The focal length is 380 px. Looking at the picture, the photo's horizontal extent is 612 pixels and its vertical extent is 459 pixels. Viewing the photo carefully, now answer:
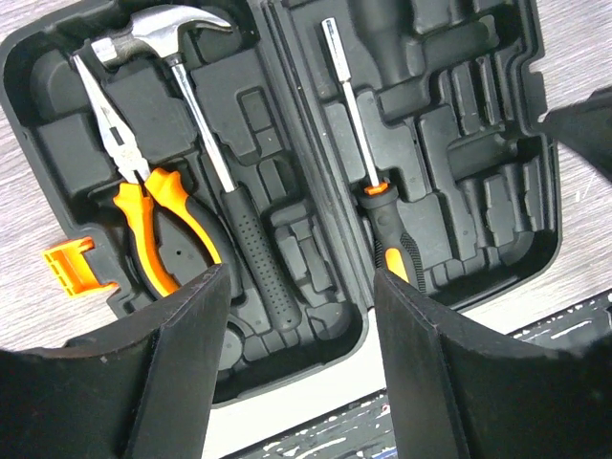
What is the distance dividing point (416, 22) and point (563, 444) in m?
0.227

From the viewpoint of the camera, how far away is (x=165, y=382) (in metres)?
0.077

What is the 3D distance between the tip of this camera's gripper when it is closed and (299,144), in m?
0.100

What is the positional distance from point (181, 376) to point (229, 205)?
0.152 meters

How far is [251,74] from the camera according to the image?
20.6 cm

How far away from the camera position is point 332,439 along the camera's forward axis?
1.061 feet

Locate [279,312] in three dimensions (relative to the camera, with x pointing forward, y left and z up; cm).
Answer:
(25.5, 1.8, -5.5)

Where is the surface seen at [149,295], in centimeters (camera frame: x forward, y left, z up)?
(23.4, 9.8, -4.0)

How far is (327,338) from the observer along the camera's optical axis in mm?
275

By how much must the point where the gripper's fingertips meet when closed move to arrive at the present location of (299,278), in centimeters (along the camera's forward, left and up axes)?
(9.8, 0.2, -1.4)

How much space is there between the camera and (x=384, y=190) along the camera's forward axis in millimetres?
239

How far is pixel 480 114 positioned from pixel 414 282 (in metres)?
0.117

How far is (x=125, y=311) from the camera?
0.754ft

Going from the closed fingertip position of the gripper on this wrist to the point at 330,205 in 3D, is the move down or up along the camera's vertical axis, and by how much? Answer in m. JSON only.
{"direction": "up", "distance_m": 0.033}

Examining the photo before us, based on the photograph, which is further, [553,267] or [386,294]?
[553,267]

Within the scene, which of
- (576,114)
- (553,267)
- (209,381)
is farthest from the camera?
(553,267)

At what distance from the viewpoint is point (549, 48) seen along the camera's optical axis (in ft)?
0.851

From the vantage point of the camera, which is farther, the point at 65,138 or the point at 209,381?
the point at 65,138

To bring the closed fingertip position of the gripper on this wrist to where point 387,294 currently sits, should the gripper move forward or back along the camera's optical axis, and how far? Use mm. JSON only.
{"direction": "back", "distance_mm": 33}

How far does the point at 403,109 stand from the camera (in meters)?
0.237

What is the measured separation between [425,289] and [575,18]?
214 mm

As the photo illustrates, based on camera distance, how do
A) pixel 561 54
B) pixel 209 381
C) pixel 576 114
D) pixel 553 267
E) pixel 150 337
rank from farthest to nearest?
pixel 553 267 → pixel 561 54 → pixel 576 114 → pixel 209 381 → pixel 150 337

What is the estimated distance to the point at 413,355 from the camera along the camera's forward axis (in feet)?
0.292

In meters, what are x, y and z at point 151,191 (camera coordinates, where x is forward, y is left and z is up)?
(0.218, 0.090, 0.023)

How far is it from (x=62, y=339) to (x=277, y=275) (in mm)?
160

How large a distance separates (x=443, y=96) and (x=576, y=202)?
15.6 centimetres

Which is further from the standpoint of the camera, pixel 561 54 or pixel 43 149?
pixel 561 54
